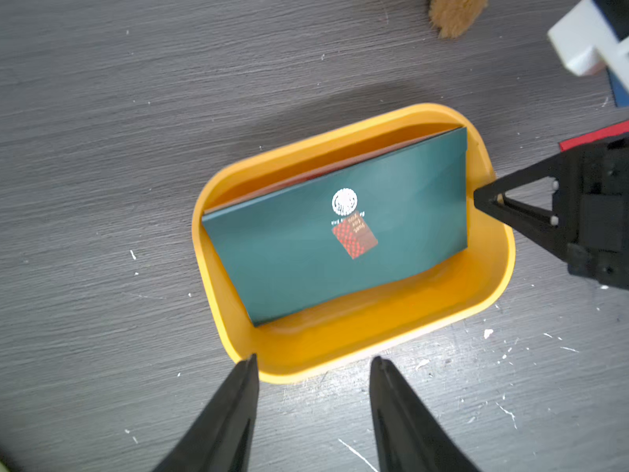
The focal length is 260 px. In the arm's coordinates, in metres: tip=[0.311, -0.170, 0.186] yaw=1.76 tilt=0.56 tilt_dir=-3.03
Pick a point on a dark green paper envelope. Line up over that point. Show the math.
Dark green paper envelope: at (292, 262)
Spot straight below the gripper: (299, 306)
Gap right in the image ≈ -0.006 m
Gap up in the image ≈ 0.036 m
Image right, in the arm's axes = (cos(yaw), sin(yaw)) = (cos(1.76), sin(1.76)) = (-0.188, 0.982)
Image up, in the arm's axes = (-sin(yaw), cos(yaw)) = (-0.982, -0.188)
Move = gap right × image right + gap up × image up = -0.006 × (-0.188, 0.982) + 0.036 × (-0.982, -0.188) = (-0.034, -0.013) m
Target = tip + move = (0.311, -0.170) + (-0.034, -0.013) = (0.277, -0.183) m
Length of the move = √((-0.034)² + (-0.013)²) = 0.036 m
Lined up to begin with (within 0.02 m)? 0.036 ≥ 0.02, so no
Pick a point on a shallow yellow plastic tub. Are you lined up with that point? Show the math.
Shallow yellow plastic tub: at (354, 339)
Spot straight below the gripper: (299, 306)
Gap right in the image ≈ 0.044 m
Gap up in the image ≈ -0.024 m
Image right, in the arm's axes = (cos(yaw), sin(yaw)) = (cos(1.76), sin(1.76)) = (-0.188, 0.982)
Image up, in the arm's axes = (-sin(yaw), cos(yaw)) = (-0.982, -0.188)
Move = gap right × image right + gap up × image up = 0.044 × (-0.188, 0.982) + (-0.024) × (-0.982, -0.188) = (0.015, 0.048) m
Target = tip + move = (0.311, -0.170) + (0.015, 0.048) = (0.326, -0.122) m
Length of the move = √(0.015² + 0.048²) = 0.050 m
Lined up (within 0.02 m)? 0.050 ≥ 0.02, so no
